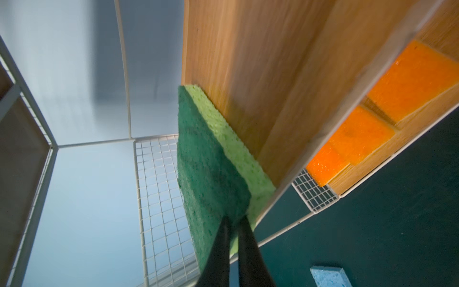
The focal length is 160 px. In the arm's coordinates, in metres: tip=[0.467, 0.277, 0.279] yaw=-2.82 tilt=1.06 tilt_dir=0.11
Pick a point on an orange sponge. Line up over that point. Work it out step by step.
Orange sponge: at (327, 163)
Where the gripper would land: (397, 147)
Error right in the picture ≈ -0.072 m
Error up in the picture ≈ -0.046 m
Picture right, in the arm's axes = (cos(yaw), sin(yaw)) = (cos(-2.82), sin(-2.82)) = (-0.949, -0.316)
Picture up, in the arm's axes = (-sin(yaw), cos(yaw)) = (0.316, -0.949)
Move = error right · picture right + error up · picture up = -0.072 · (-0.949, -0.316) + (-0.046) · (0.316, -0.949) = (0.054, 0.066) m
New position = tip + move = (0.467, 0.277) + (0.054, 0.066) = (0.521, 0.343) m
Length of the move = √(0.054² + 0.066²) = 0.085 m
Already lined up (within 0.02 m)? 0.085 ≥ 0.02, so no
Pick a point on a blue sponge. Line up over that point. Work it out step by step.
Blue sponge: at (329, 276)
Where the gripper would land: (397, 147)
Error right in the picture ≈ -0.042 m
Error up in the picture ≈ -0.269 m
Picture right, in the arm's axes = (cos(yaw), sin(yaw)) = (cos(-2.82), sin(-2.82)) = (-0.949, -0.316)
Picture up, in the arm's axes = (-sin(yaw), cos(yaw)) = (0.316, -0.949)
Move = error right · picture right + error up · picture up = -0.042 · (-0.949, -0.316) + (-0.269) · (0.316, -0.949) = (-0.045, 0.269) m
New position = tip + move = (0.467, 0.277) + (-0.045, 0.269) = (0.422, 0.546) m
Length of the move = √((-0.045)² + 0.269²) = 0.273 m
Already lined up (within 0.02 m)? 0.273 ≥ 0.02, so no
